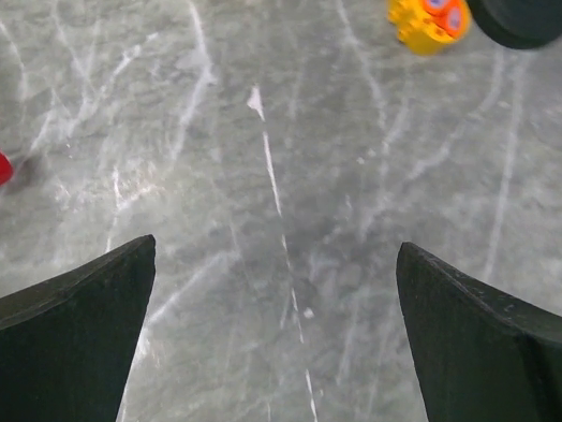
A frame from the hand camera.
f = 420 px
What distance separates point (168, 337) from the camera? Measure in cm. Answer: 30.2
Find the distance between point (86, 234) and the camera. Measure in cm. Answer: 29.3
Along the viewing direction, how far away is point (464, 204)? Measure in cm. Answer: 33.2
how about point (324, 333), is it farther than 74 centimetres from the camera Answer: nope
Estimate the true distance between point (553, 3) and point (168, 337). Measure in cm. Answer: 39.2
